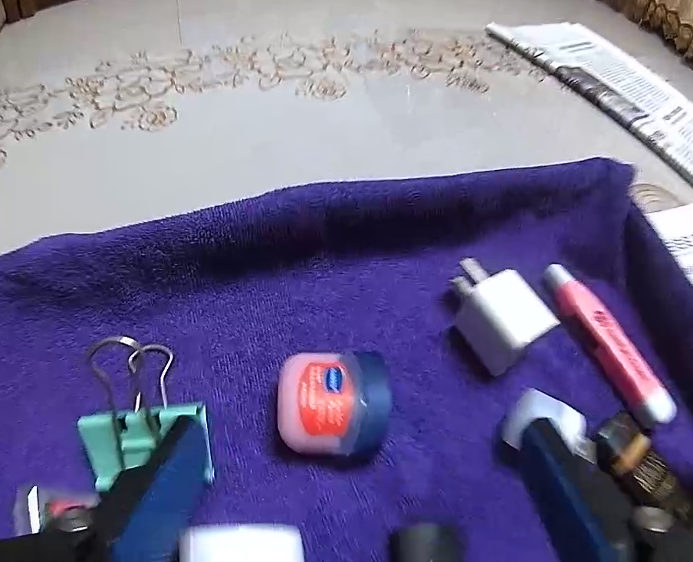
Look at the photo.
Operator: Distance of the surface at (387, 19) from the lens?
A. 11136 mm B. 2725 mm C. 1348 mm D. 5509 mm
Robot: C
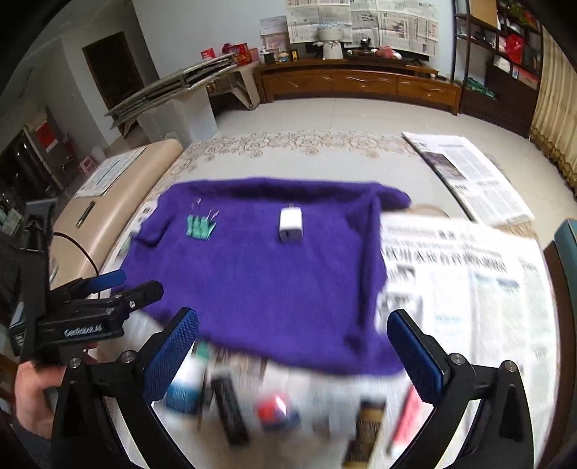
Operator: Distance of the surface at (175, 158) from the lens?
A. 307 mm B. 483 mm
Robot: B
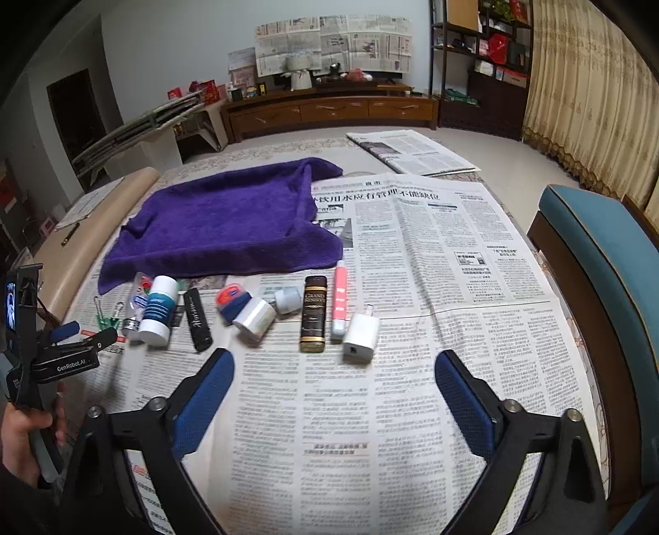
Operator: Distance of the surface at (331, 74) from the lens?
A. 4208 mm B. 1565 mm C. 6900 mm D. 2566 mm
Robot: B
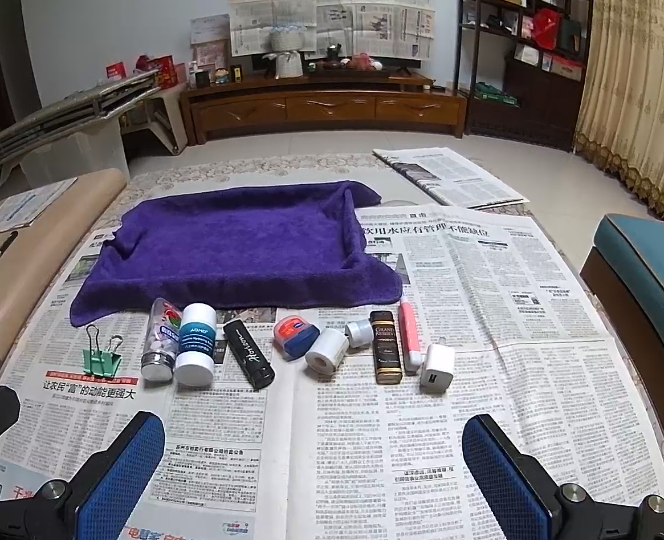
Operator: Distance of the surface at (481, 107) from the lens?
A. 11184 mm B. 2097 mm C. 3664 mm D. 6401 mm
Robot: B
